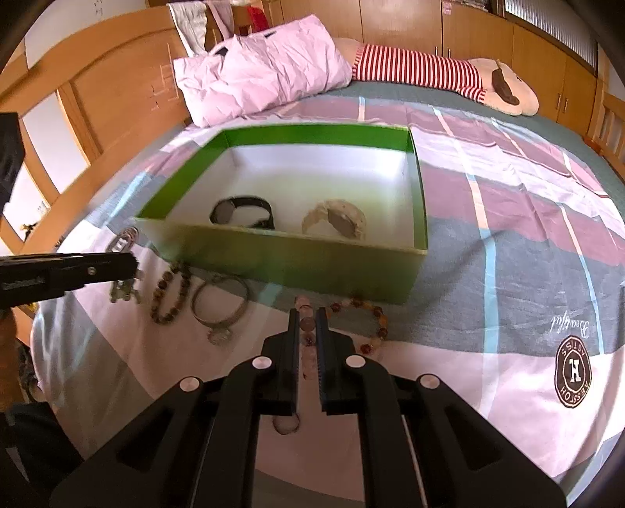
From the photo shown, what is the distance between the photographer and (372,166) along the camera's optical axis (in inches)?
12.29

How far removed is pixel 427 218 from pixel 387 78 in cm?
81.1

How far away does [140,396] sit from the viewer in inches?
6.20

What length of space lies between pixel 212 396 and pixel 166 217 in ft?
0.838

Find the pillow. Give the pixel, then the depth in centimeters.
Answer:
[266, 67], 49.9 centimeters

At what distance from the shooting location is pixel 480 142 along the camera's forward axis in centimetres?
37.5

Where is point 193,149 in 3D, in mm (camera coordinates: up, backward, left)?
(239, -464, 261)

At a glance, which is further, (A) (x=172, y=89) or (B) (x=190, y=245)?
(A) (x=172, y=89)

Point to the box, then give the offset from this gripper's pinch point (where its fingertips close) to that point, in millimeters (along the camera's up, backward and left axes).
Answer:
(312,270), offset (24, -58, -2)

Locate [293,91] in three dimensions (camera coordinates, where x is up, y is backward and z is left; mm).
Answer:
(459, -564, 43)

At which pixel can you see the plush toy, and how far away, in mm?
[422, 68], 641 mm

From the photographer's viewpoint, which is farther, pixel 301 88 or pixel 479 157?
pixel 301 88

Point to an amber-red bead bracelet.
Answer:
(370, 324)

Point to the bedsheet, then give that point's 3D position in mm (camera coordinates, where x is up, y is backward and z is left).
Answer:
(507, 242), at (14, -212, -234)

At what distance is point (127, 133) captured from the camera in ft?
1.428

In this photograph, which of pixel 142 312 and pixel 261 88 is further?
pixel 261 88

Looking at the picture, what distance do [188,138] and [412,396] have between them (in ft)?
2.272

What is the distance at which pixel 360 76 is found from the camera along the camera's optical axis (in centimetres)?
73.6

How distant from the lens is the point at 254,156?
350 mm

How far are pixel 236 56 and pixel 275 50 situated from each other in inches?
5.06

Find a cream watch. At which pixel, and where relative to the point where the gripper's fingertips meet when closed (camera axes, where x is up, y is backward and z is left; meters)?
(335, 218), offset (0.072, -0.104, -0.025)

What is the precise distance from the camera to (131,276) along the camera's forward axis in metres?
0.131

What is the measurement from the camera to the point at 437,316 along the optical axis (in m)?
0.181
